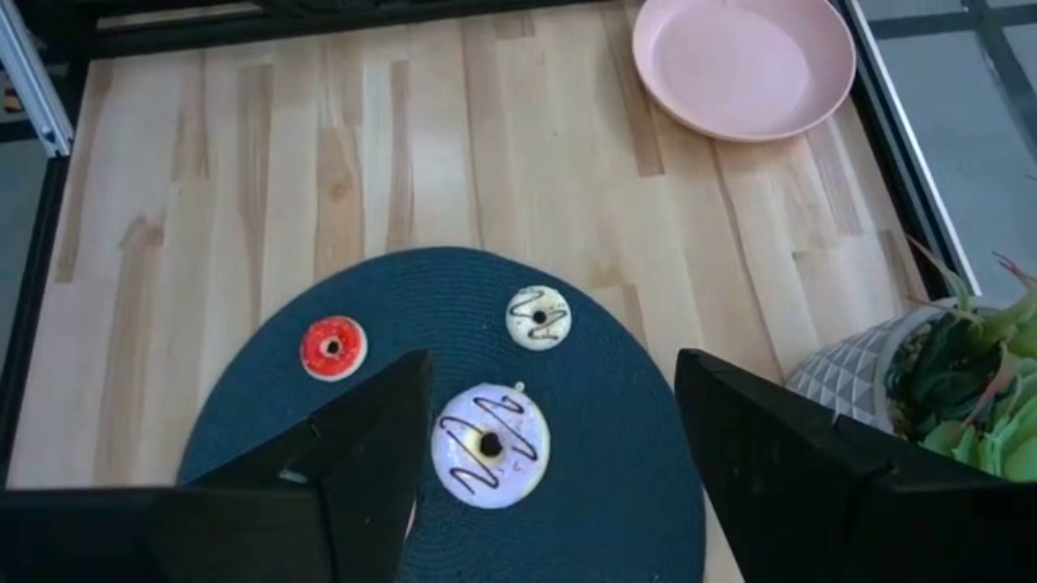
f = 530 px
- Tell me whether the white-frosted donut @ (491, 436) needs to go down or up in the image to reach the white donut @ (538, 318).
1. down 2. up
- 2
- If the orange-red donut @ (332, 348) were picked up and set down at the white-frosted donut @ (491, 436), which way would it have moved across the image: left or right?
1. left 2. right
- 2
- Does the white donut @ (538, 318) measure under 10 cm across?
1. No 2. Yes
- 2
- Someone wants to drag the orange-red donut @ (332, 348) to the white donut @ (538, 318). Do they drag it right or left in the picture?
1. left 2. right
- 2
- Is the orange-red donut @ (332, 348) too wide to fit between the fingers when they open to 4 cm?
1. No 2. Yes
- 2
